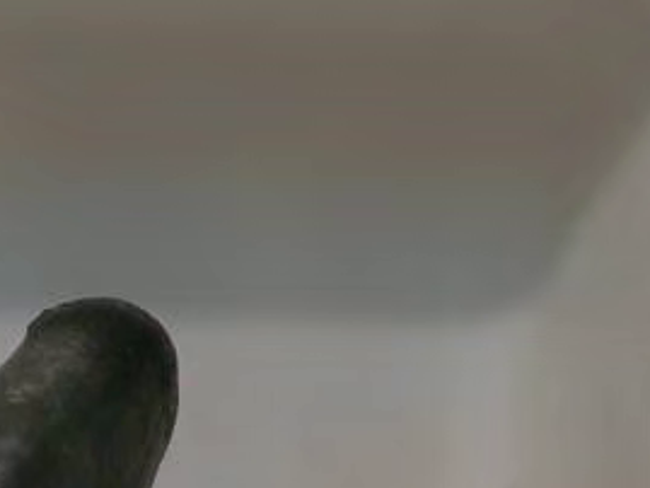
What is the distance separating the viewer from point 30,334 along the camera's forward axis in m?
0.093

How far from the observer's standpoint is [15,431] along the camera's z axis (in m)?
0.073

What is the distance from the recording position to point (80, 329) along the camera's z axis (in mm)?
91

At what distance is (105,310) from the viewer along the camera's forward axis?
0.095 m
